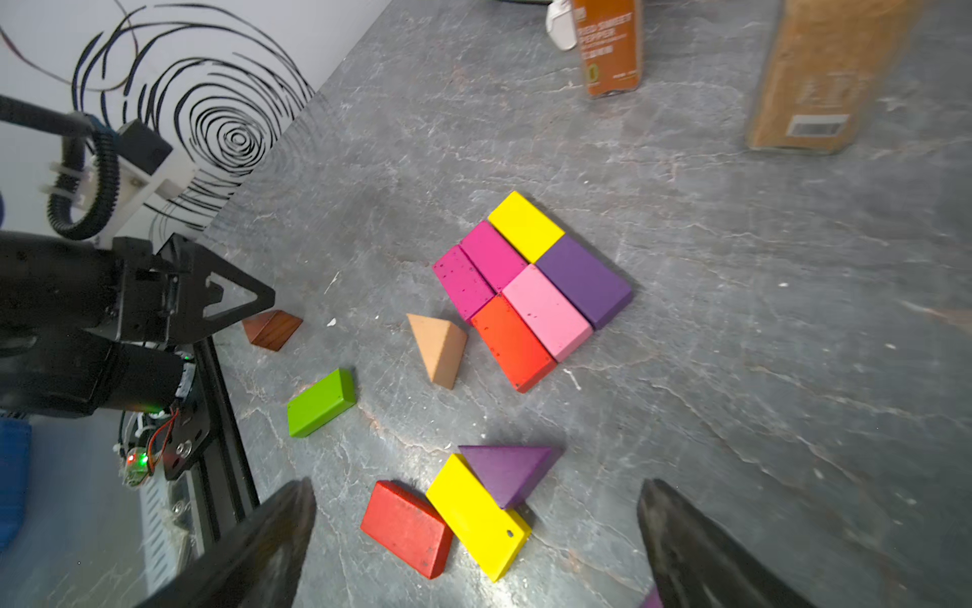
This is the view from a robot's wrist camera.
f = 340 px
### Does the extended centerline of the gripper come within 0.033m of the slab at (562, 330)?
no

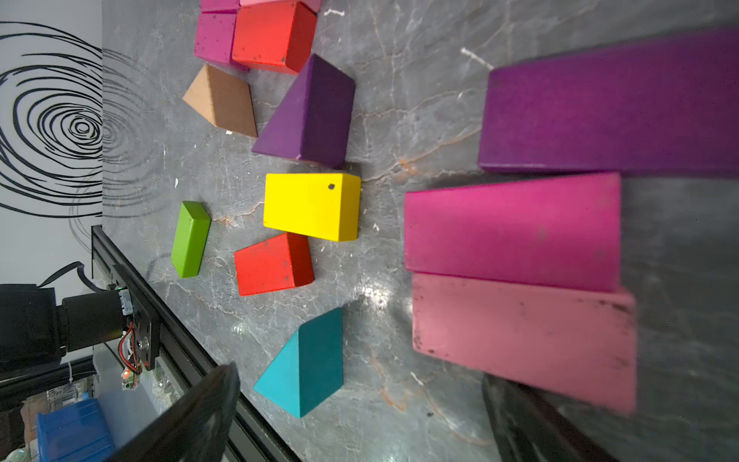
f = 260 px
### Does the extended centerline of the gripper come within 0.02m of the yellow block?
no

